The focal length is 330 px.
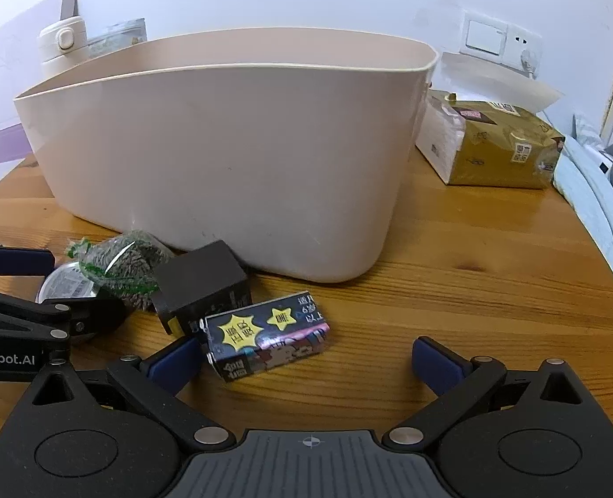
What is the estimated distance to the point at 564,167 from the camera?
0.988 ft

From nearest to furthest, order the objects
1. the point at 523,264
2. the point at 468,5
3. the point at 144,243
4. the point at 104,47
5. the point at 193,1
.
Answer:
the point at 144,243 → the point at 523,264 → the point at 104,47 → the point at 468,5 → the point at 193,1

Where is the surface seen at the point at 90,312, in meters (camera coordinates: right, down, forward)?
(-0.106, 0.030, 0.135)

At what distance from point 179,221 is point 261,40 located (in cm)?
20.8

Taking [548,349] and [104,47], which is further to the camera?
[104,47]

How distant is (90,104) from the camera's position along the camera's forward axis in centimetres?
12.2

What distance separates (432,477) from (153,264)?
153 millimetres

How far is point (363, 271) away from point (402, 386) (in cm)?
6.3

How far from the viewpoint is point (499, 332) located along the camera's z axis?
0.516 feet

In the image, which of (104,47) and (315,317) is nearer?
(315,317)

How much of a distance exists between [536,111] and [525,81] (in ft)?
0.170

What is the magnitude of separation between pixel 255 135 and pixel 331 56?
19.5cm

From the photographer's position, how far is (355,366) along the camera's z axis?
14.6cm

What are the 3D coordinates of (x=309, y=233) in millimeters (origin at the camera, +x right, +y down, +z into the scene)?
(1, -7, 146)

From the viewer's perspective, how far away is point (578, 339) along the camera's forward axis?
14.9 centimetres

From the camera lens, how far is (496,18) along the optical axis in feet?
1.340

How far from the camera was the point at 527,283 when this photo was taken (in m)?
0.185

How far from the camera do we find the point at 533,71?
443 millimetres

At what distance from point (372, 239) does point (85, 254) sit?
157 mm

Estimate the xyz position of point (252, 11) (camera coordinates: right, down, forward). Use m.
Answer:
(-0.097, -0.421, 0.470)

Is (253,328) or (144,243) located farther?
(144,243)

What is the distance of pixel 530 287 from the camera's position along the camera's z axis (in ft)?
0.598

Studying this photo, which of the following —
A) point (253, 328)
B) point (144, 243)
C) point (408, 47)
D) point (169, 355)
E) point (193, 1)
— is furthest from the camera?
point (193, 1)
